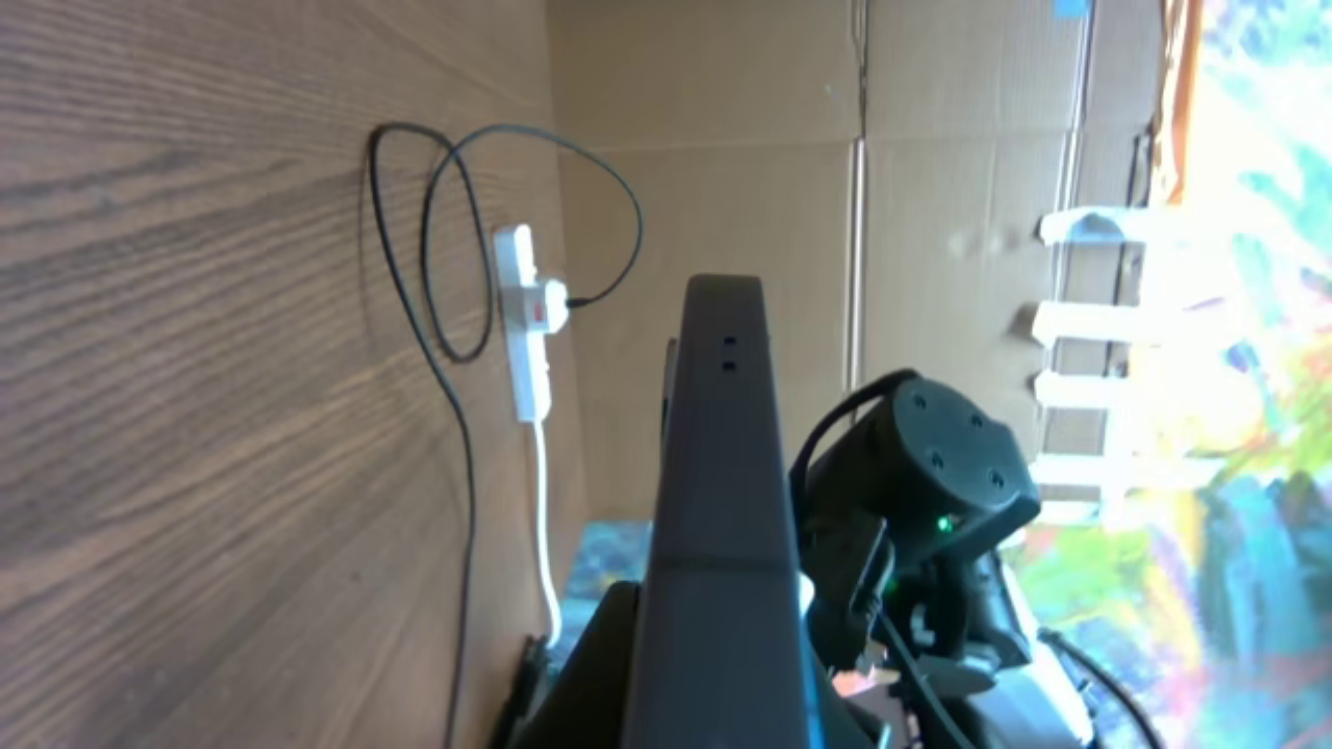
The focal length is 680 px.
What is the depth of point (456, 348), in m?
0.555
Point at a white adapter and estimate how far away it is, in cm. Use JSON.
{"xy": [533, 298], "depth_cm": 67.4}
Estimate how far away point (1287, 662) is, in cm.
117.5
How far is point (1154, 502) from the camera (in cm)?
110.1
